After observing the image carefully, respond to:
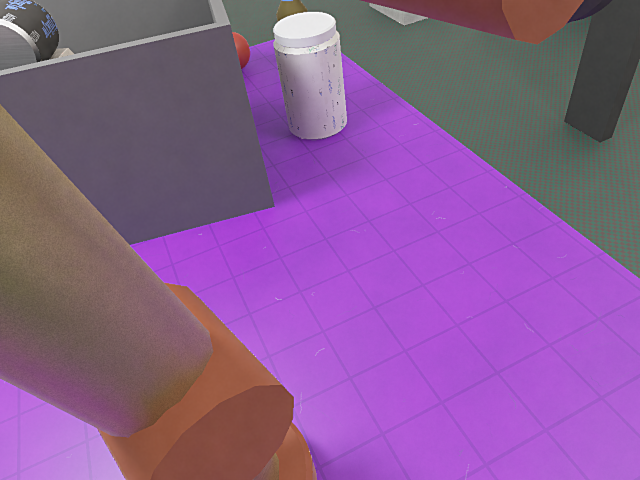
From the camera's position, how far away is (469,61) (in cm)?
229.0

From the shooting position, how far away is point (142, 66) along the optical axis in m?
0.444

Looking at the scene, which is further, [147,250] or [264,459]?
[147,250]

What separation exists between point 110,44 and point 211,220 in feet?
1.066

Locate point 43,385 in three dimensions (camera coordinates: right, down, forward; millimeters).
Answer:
(-94, 49, 165)

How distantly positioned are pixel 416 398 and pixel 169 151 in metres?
0.343

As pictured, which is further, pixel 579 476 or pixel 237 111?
pixel 237 111

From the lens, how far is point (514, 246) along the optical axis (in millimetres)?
501

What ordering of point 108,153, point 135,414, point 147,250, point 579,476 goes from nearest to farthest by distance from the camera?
point 135,414 < point 579,476 < point 108,153 < point 147,250

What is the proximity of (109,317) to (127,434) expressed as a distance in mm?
72

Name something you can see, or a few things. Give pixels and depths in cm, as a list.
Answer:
- jar (311, 74): 61.0 cm

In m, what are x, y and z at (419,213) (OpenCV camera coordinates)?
(0.114, -0.030, 0.554)

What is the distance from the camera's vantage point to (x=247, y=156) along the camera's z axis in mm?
535

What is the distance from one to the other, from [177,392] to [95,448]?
0.258 meters

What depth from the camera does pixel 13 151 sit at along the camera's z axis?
0.130 m

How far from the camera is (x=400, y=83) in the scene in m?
2.220

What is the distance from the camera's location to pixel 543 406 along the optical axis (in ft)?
1.249

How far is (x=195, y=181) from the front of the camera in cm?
54.0
